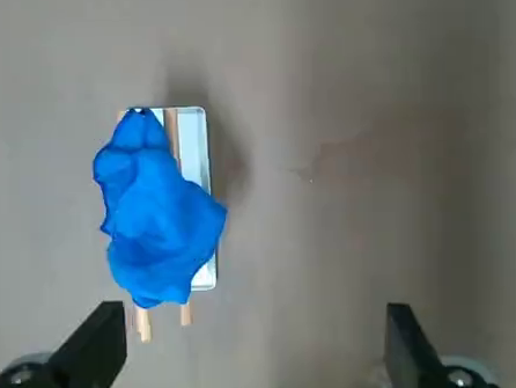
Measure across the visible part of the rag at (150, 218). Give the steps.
True size ≈ 15.4 cm
Opposite edges: (99, 151), (193, 275)
Size in pixels = √((193 - 99)² + (275 - 151)²) = 156 px
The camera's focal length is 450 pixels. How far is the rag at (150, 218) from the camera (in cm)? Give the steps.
Depth = focal length × true size / size in pixels = 450 × 15.4 / 156 = 44.4 cm
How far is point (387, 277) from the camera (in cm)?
61.8
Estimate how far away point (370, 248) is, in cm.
61.1
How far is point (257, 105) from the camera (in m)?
0.574
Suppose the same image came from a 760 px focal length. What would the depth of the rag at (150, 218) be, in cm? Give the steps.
Depth = focal length × true size / size in pixels = 760 × 15.4 / 156 = 75.0 cm
